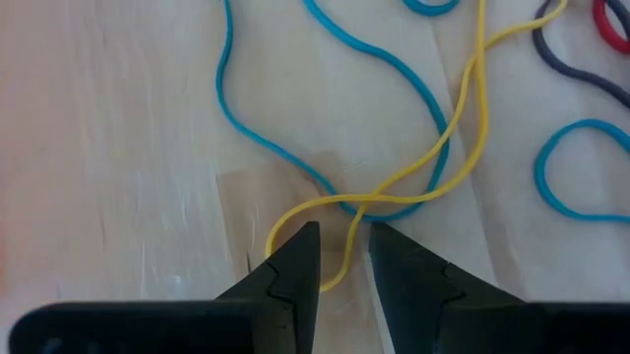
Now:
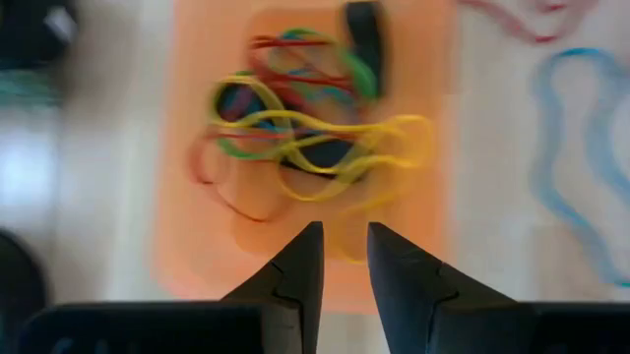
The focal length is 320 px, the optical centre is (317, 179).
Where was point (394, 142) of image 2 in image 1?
out of view
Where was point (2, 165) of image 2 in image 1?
out of view
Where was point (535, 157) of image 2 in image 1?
[196, 62]
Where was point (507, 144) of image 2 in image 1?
[145, 50]
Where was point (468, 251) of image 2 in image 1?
[116, 249]
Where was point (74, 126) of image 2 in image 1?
out of view
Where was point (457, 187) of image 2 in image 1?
[76, 145]
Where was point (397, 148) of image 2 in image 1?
out of view
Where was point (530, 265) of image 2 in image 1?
[222, 244]
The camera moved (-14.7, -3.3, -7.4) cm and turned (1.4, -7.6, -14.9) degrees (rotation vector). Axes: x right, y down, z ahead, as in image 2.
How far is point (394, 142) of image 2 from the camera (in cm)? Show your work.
In image 1: out of view, so can't triangulate
Depth: about 19.8 cm
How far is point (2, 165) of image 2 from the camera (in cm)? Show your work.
In image 1: out of view, so can't triangulate
Depth: about 22.3 cm
